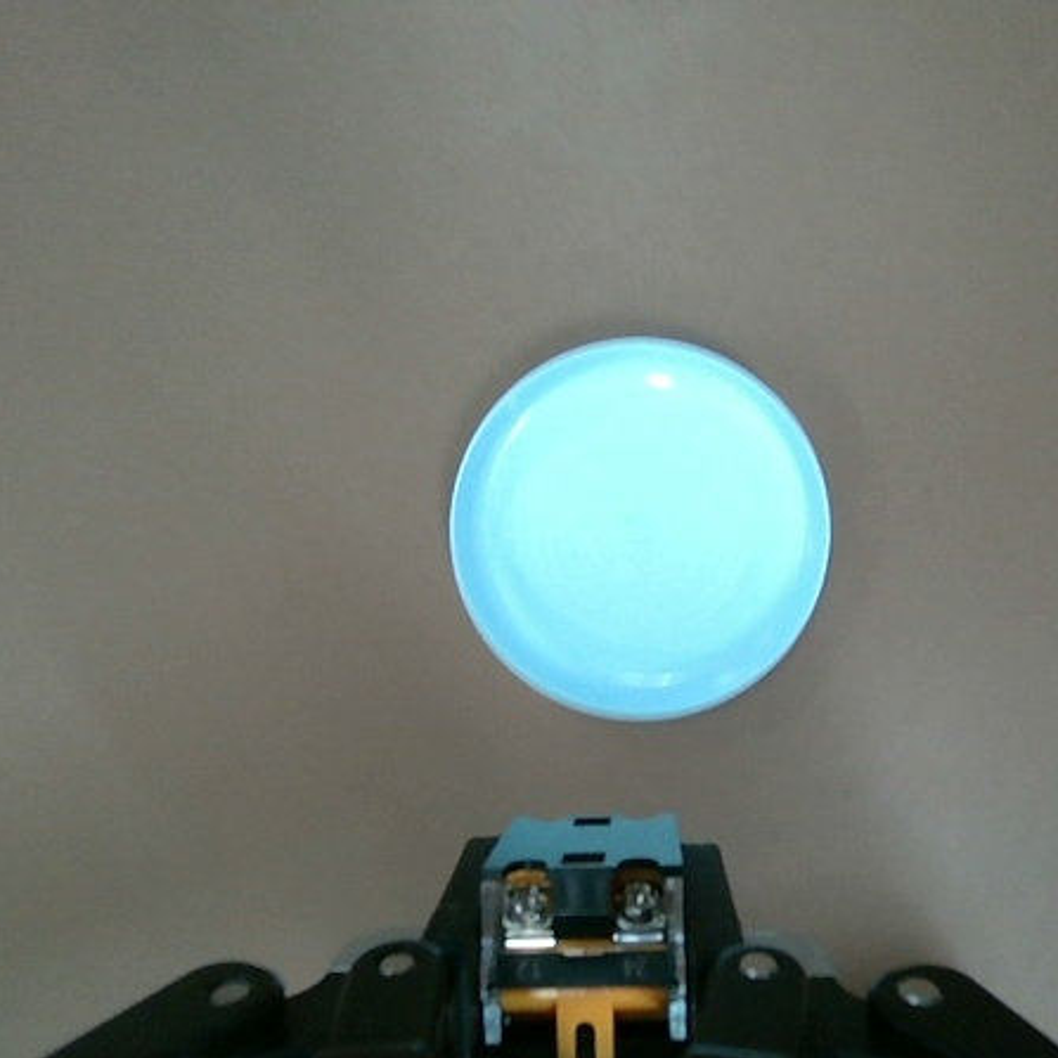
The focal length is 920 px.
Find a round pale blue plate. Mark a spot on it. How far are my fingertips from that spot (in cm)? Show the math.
Where the fingertips would meet: pixel (593, 925), depth ≈ 16.4 cm
Round pale blue plate: pixel (640, 507), depth ≈ 46.1 cm
Ahead = object depth - fingertip depth = 46.1 - 16.4 = 29.7 cm
Right of the fingertips ≈ 0.5 cm
Down from the fingertips ≈ -9.8 cm
Straight-line distance = √(ahead² + right² + down²) = √(29.7² + 0.5² + (-9.8)²) = 31.3 cm
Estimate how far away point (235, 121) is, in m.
0.43
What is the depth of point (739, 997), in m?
0.11
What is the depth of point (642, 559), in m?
0.47
